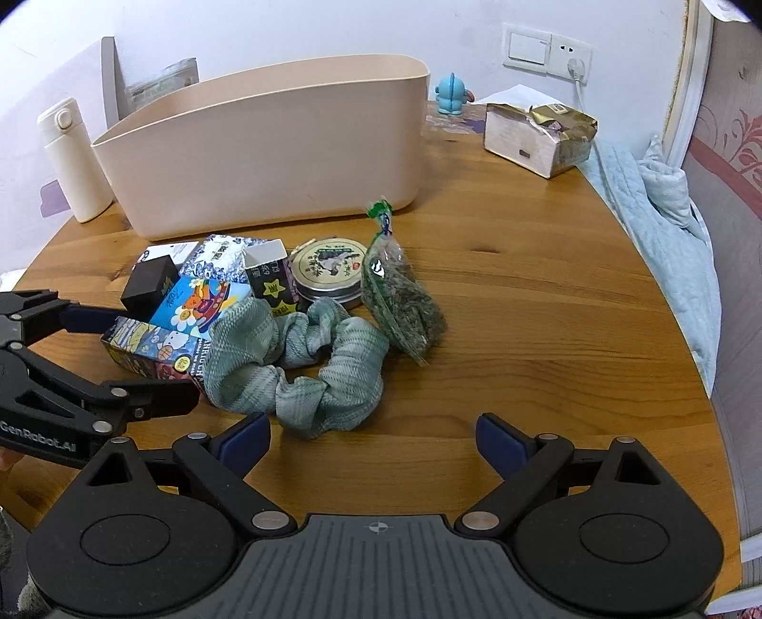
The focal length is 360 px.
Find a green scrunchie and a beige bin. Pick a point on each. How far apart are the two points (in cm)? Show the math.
Green scrunchie: at (242, 381), depth ≈ 14.9 cm
Beige bin: at (318, 136), depth ≈ 21.6 cm
Difference in the image plane ≈ 15.9 cm
Depth difference = 21.6 - 14.9 = 6.7 cm
Straight-line distance = sqrt(difference in the image plane^2 + depth difference^2) = sqrt(15.9^2 + 6.7^2) = 17.3 cm
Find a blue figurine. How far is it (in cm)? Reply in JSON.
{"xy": [451, 91], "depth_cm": 45.4}
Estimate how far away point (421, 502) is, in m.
0.146
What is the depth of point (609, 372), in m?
0.183
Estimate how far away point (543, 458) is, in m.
0.079
